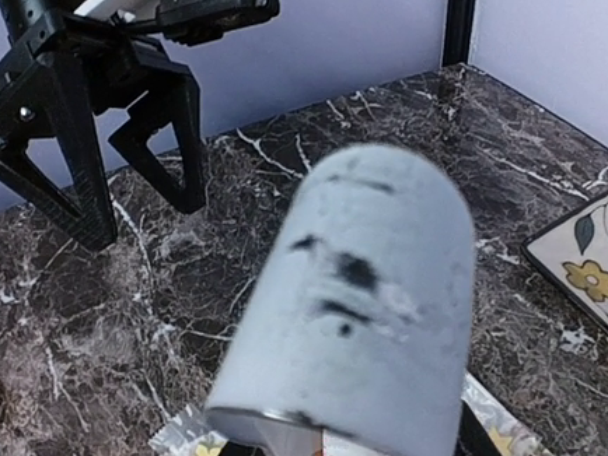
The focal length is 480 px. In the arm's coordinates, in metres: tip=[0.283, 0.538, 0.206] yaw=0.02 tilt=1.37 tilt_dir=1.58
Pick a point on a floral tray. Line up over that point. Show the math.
Floral tray: pixel (593, 252)
Spot straight below the gripper: (360, 421)
Gap right in the picture ~ 0.207 m
Gap up in the picture ~ 0.217 m
Picture right, in the arm's axes = (cos(yaw), sin(yaw)) = (cos(0.02), sin(0.02)) = (1.000, 0.020)
Picture up, in the arm's axes = (-sin(yaw), cos(yaw)) = (-0.020, 1.000)
Move = gap right * picture right + gap up * picture up = 0.207 * (1.000, 0.020) + 0.217 * (-0.020, 1.000) = (0.203, 0.221) m
New position = tip + move = (0.283, 0.538) + (0.203, 0.221) = (0.486, 0.759) m
Length of the move = sqrt(0.203**2 + 0.221**2) = 0.300 m
Lined up before moving (within 0.02 m)? 0.300 >= 0.02, so no
